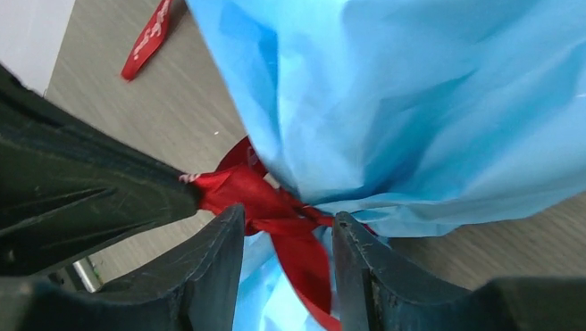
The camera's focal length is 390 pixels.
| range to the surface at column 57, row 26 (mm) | 441 |
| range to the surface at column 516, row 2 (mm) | 106 |
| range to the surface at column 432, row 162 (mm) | 146 |
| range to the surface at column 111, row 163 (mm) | 148 |
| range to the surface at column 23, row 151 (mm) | 134 |
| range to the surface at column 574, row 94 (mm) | 107 |
